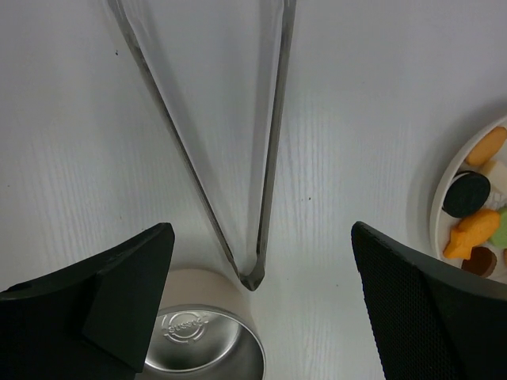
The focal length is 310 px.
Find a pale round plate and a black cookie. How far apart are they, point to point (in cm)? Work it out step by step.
Pale round plate: pixel (440, 221), depth ≈ 30.4 cm
Black cookie: pixel (469, 190), depth ≈ 28.4 cm
Gap across the image ≈ 3.4 cm
Depth gap = 30.4 - 28.4 = 2.0 cm
Distance = √(gap across the image² + depth gap²) = √(3.4² + 2.0²) = 3.9 cm
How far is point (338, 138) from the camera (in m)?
0.265
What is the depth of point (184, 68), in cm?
22.5
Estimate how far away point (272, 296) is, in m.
0.290
